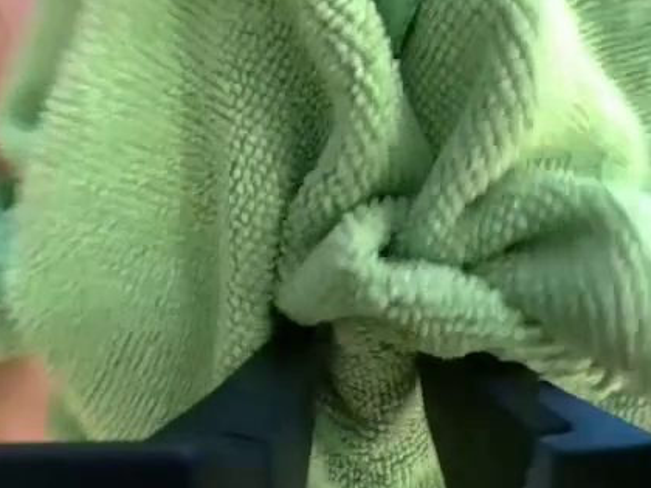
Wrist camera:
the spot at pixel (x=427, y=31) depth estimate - 7.4 centimeters
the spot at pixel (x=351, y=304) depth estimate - 7.0 centimeters
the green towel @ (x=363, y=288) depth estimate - 6.8 centimeters
